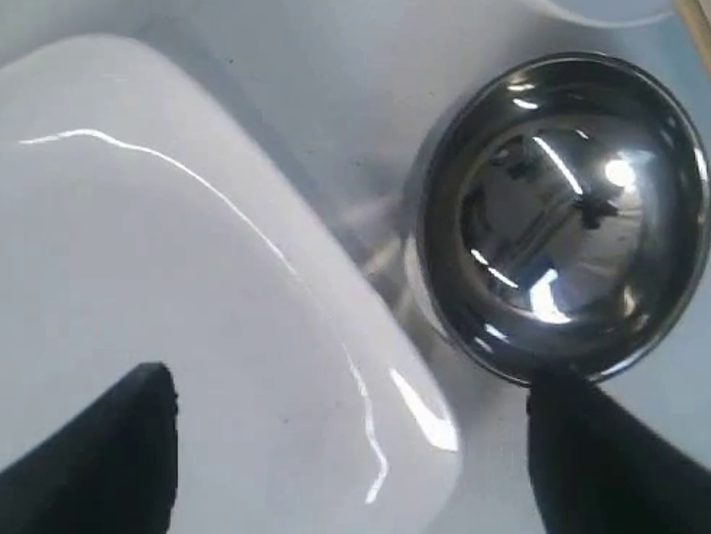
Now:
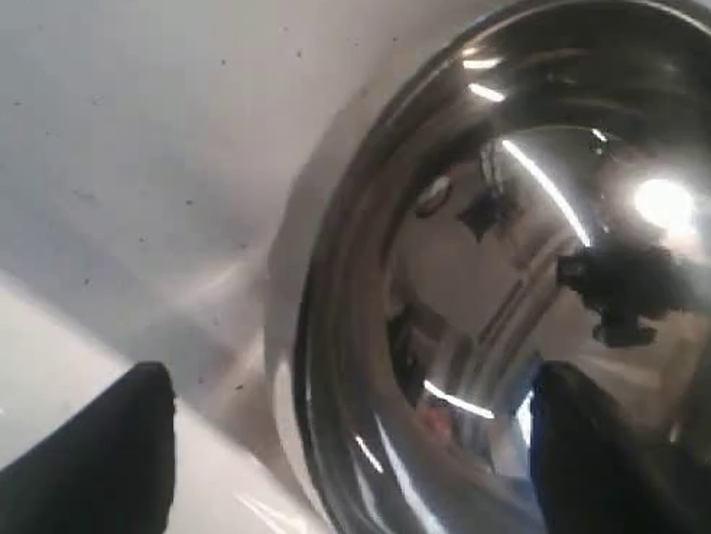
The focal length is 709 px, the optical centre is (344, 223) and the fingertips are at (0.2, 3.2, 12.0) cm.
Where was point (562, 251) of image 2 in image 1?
[567, 199]
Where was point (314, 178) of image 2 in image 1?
[424, 153]
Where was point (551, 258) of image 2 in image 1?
[561, 201]
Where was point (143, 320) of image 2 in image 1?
[334, 222]
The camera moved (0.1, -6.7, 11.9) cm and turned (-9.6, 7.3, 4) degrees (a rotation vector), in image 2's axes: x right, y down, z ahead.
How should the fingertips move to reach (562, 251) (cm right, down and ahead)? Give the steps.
Match in image 1: (567, 199)
Lens distortion: small
Corrected for the turn = (567, 199) rotated by (9.6, -7.3, -4) degrees = (468, 68)
Shift in y = 68 - 251 = -183 px
Pixels from centre = 68 - 223 = -155 px
Depth = (focal length * move down - pixels from centre * move ahead) / shift = (709 * (-6.7) - (-155) * 11.9) / (-183) = (-4750.3 - (-1844.5)) / (-183) = -2905.8 / (-183) = 15.9 cm
Right of the camera = (x - centre x) * depth / focal length = (562 - 344) * 15.9 / 709 = 4.9 cm
Down from the camera = (y - centre y) * depth / focal length = (251 - 223) * 15.9 / 709 = 0.6 cm
Offset = (right, down, depth) - fingertips = (4.9, 0.6, 15.9) - (0.2, 3.2, 12.0) = (4.7, -2.6, 3.9) cm
Would closing now pinch that exact spot? no
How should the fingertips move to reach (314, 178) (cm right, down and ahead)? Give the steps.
Match in image 1: (424, 153)
Lens distortion: small
Corrected for the turn = (424, 153) rotated by (9.6, -7.3, -4) degrees = (325, 28)
Shift in y = 28 - 178 = -150 px
Pixels from centre = 28 - 223 = -195 px
Depth = (focal length * move down - pixels from centre * move ahead) / shift = (709 * (-6.7) - (-195) * 11.9) / (-150) = (-4750.3 - (-2320.5)) / (-150) = -2429.8 / (-150) = 16.2 cm
Right of the camera = (x - centre x) * depth / focal length = (314 - 344) * 16.2 / 709 = -0.7 cm
Down from the camera = (y - centre y) * depth / focal length = (178 - 223) * 16.2 / 709 = -1.0 cm
Offset = (right, down, depth) - fingertips = (-0.7, -1.0, 16.2) - (0.2, 3.2, 12.0) = (-0.9, -4.2, 4.2) cm
Would closing now pinch that exact spot? no
